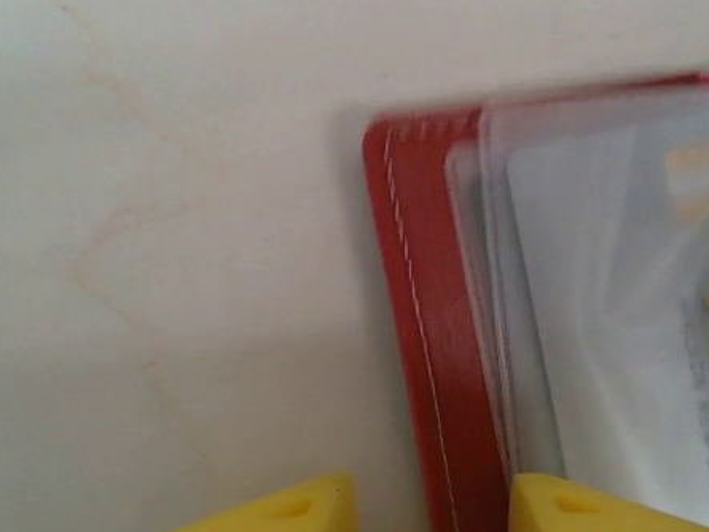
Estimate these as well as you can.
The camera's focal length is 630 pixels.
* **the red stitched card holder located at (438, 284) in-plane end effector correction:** right 0.0 inches / up 1.1 inches
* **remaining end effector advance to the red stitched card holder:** 0.7 inches
